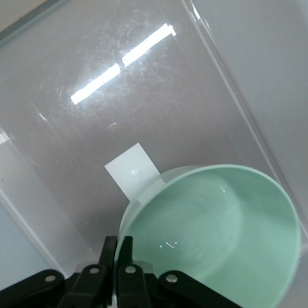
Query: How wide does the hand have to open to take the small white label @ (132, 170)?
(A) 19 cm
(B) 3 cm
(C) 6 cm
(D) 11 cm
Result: (B)
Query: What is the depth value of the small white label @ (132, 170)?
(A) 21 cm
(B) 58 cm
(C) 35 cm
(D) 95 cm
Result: (A)
